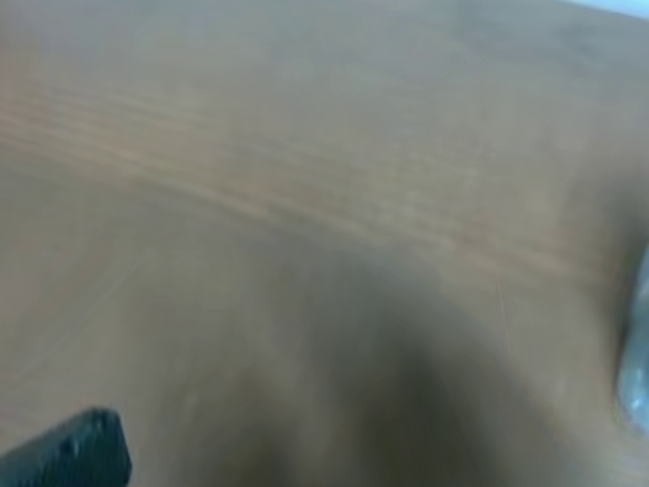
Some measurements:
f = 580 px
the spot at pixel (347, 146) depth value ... 13.3 inches
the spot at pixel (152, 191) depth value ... 12.2 inches
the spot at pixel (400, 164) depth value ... 13.1 inches
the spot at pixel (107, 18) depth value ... 16.0 inches
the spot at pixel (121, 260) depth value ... 11.1 inches
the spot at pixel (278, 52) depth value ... 15.5 inches
